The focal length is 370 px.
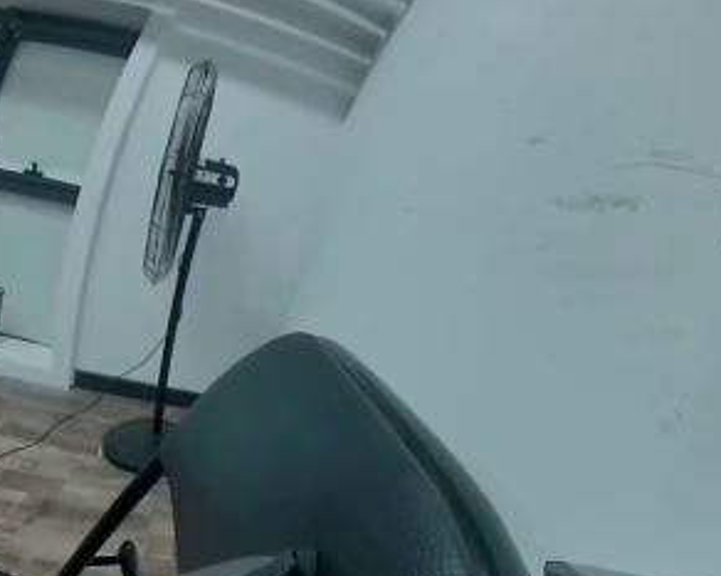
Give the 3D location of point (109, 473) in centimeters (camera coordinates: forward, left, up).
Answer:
(111.1, 91.7, -59.6)

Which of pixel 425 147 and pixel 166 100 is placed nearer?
pixel 425 147

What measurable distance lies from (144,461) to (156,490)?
0.14 meters

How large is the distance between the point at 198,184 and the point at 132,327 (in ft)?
2.79

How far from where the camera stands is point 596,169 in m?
0.29

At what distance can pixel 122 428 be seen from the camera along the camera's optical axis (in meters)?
1.36

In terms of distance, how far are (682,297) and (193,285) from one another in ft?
6.07

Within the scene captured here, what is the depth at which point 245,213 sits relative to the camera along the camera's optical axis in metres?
1.79

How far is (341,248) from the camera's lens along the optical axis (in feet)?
3.42

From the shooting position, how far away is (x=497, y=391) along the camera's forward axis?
0.994ft

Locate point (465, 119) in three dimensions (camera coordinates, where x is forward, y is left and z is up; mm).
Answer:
(572, -156, 269)

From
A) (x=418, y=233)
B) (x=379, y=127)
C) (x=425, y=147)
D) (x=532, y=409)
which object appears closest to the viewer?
(x=532, y=409)

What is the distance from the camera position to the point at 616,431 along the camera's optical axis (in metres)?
0.19

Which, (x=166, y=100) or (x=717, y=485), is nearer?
(x=717, y=485)

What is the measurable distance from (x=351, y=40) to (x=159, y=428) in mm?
1990

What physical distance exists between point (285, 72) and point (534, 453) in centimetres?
202.6

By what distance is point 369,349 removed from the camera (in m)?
0.62

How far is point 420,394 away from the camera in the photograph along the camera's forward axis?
0.42 m

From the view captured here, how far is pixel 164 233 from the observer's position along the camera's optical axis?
1314 millimetres

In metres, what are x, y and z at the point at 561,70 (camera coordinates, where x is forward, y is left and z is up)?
(0.382, -0.216, 0.261)

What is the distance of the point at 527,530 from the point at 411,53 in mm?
1279

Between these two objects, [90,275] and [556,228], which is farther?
[90,275]

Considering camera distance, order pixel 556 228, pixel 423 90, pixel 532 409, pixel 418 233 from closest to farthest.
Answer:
1. pixel 532 409
2. pixel 556 228
3. pixel 418 233
4. pixel 423 90
